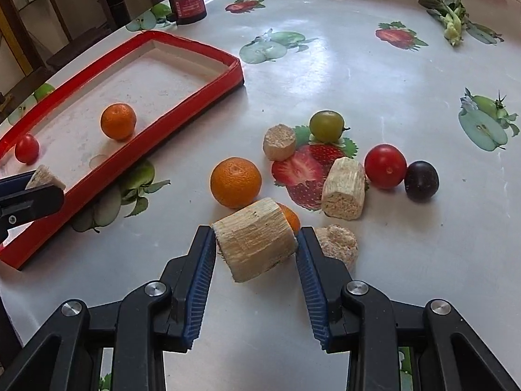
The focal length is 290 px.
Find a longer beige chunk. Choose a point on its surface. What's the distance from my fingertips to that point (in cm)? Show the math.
Where the fingertips would meet: pixel (256, 239), depth ≈ 12.9 cm
Longer beige chunk: pixel (253, 245), depth ≈ 10.8 cm
Forward = object depth - fingertip depth = 10.8 - 12.9 = -2.1 cm
Right of the fingertips ≈ -0.1 cm
Down from the fingertips ≈ -0.3 cm
Distance = √(forward² + right² + down²) = √((-2.1)² + (-0.1)² + (-0.3)²) = 2.1 cm
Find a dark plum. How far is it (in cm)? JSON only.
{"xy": [422, 181], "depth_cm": 17.1}
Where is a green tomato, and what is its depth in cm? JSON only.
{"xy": [326, 126], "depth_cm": 21.7}
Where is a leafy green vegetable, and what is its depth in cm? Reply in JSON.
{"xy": [451, 19], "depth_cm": 32.2}
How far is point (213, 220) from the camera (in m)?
0.199
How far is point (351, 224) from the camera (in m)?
0.182
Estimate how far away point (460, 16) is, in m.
0.334
